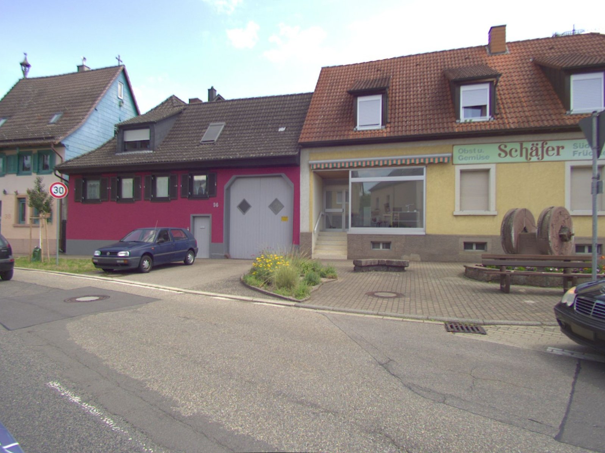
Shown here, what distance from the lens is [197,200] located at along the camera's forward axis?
1733 cm

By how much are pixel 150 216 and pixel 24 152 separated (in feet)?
30.9

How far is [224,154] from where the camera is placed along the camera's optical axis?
16.6 metres

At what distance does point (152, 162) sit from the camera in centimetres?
1710

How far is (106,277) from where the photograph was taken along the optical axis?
35.1 feet

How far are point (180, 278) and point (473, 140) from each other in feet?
37.4

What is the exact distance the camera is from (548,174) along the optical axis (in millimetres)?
13690

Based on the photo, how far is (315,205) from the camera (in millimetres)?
16294

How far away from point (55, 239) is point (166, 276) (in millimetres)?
12376

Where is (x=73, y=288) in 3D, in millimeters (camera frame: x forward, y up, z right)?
(8815, -1477, -5554)

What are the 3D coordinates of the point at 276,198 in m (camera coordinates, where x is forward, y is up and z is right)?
(16.55, 1.18, -1.16)

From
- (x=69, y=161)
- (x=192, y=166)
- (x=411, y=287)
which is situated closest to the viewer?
(x=411, y=287)

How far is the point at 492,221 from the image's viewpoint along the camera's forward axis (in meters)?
14.1

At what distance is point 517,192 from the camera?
1394 cm

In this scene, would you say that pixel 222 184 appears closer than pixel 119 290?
No

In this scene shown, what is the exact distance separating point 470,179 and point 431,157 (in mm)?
1657

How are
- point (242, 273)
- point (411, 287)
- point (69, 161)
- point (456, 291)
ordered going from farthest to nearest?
1. point (69, 161)
2. point (242, 273)
3. point (411, 287)
4. point (456, 291)

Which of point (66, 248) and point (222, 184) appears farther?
point (66, 248)

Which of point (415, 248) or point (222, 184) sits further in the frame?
point (222, 184)

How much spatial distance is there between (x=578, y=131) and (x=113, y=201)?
64.4 ft

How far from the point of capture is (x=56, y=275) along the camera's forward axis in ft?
37.6

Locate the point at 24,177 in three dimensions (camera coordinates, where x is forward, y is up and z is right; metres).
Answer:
(20.31, 2.66, -15.65)

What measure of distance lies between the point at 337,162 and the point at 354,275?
19.0ft
